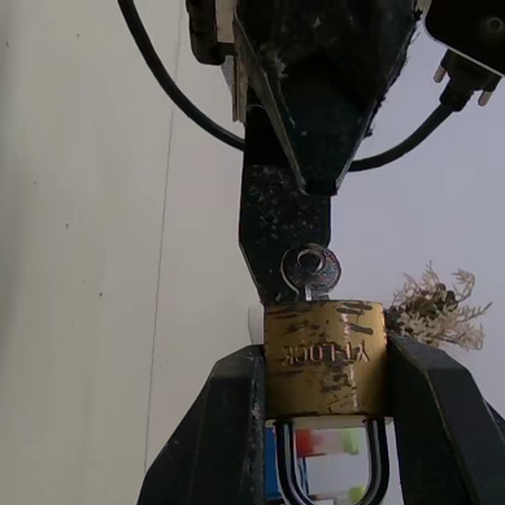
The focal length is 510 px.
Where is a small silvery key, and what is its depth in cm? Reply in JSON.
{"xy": [310, 271], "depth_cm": 10.9}
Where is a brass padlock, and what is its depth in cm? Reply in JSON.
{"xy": [323, 351], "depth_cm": 9.5}
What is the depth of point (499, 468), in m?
0.064
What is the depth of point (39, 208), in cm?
26.5
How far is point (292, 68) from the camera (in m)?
0.096
